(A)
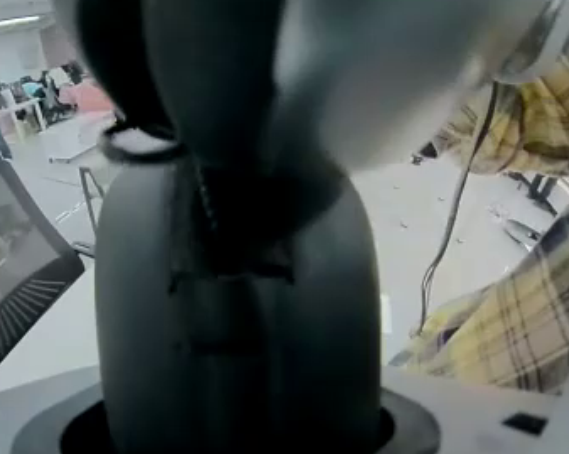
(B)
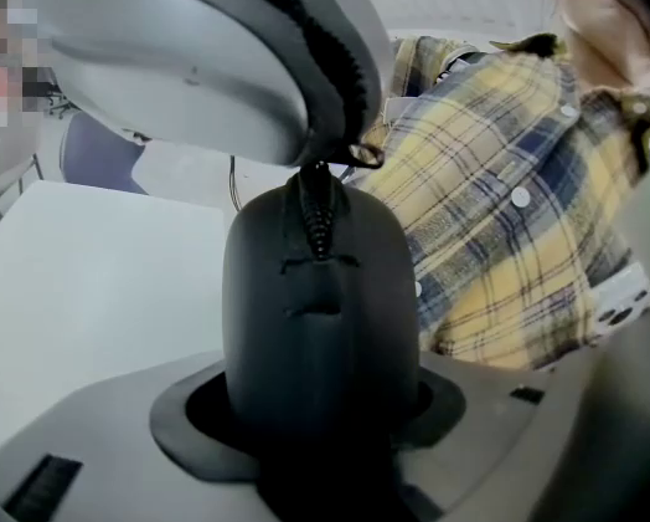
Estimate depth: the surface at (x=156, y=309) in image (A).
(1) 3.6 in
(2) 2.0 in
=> 2
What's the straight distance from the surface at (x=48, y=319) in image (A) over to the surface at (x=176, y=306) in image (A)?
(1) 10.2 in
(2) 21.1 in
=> 2
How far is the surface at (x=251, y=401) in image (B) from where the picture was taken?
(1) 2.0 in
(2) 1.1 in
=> 1
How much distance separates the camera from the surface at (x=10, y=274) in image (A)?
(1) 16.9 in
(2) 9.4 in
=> 1
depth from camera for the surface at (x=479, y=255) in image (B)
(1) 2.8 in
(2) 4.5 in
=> 2
